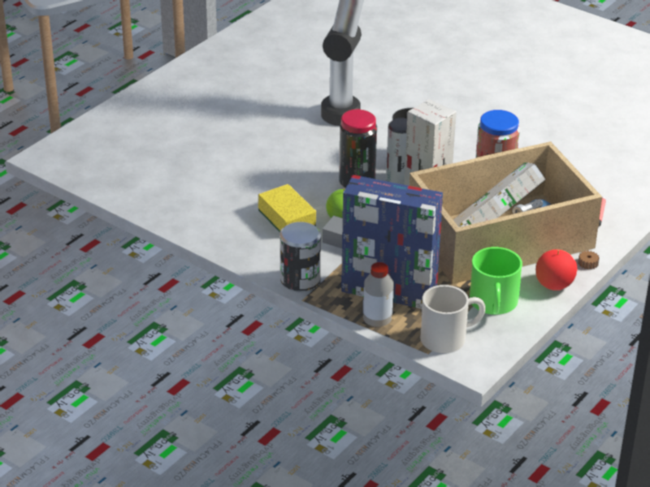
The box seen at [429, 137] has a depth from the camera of three hundred eight centimetres.
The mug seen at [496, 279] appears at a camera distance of two hundred eighty-seven centimetres.
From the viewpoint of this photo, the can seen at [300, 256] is two hundred ninety-one centimetres away.
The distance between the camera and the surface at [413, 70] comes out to three hundred sixty centimetres.
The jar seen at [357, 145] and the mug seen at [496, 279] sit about forty-five centimetres from each other.
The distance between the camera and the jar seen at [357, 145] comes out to three hundred fifteen centimetres.
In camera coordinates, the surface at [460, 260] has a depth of two hundred ninety-six centimetres.
